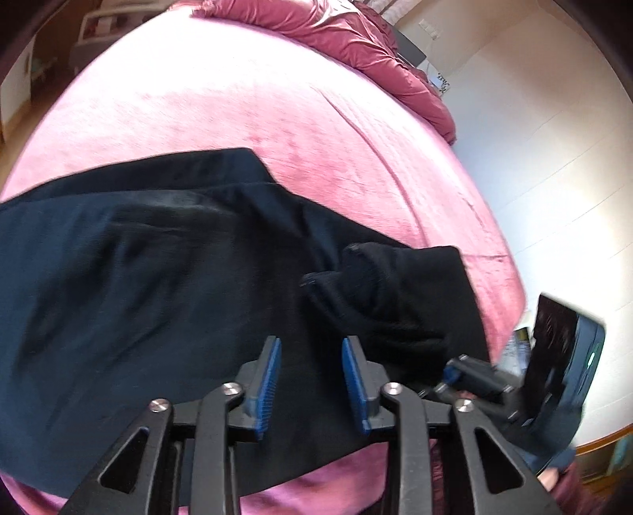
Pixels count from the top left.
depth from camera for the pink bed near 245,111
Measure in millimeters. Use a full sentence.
The pink bed near 245,111 is at a depth of 221 mm.
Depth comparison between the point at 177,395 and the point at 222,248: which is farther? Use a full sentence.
Between the point at 222,248 and the point at 177,395, the one that lies farther from the camera is the point at 222,248.
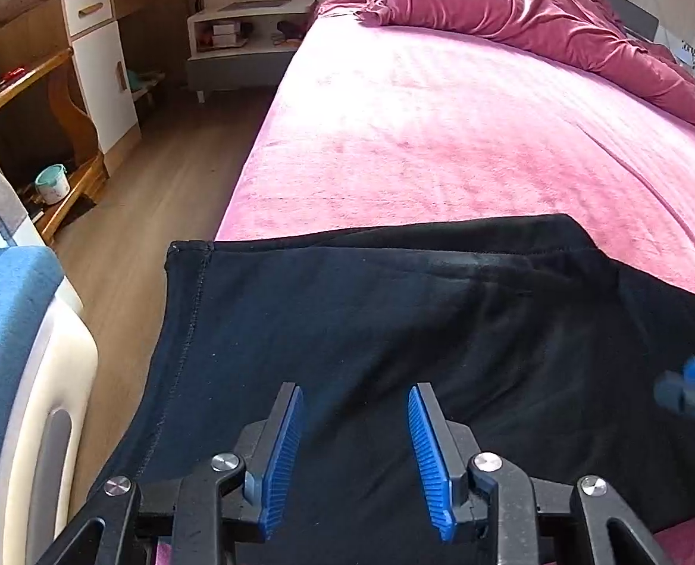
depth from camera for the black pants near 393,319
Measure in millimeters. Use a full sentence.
The black pants near 393,319 is at a depth of 184 mm.
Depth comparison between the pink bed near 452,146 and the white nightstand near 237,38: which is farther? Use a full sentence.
Between the white nightstand near 237,38 and the pink bed near 452,146, the one that lies farther from the camera is the white nightstand.
